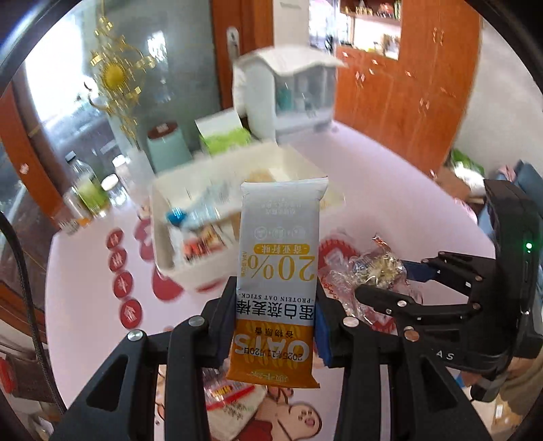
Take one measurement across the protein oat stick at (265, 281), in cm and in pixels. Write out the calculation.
Real size ≈ 4.0 cm
Edges: (237, 281), (316, 283)
Size in pixels = √((316 - 237)² + (283 - 281)²) = 79 px
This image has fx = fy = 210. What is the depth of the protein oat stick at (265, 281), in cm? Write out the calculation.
Distance from the camera = focal length × real size / size in pixels = 210 × 4.0 / 79 = 10.6 cm
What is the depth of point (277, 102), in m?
0.462
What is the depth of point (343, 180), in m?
0.507
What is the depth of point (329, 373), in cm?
24.8
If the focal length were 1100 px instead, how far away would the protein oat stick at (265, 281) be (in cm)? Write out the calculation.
Distance from the camera = focal length × real size / size in pixels = 1100 × 4.0 / 79 = 55.7 cm
